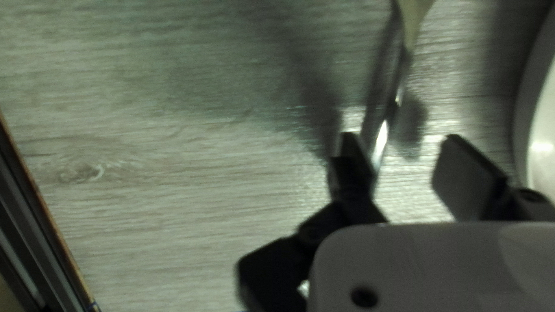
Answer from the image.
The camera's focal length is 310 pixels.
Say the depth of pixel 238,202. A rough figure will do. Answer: about 16 cm
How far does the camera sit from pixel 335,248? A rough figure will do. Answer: about 8 cm
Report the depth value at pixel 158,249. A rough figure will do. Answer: about 17 cm
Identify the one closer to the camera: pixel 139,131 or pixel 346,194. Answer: pixel 346,194
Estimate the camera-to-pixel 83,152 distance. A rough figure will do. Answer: about 14 cm
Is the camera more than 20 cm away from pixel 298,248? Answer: no
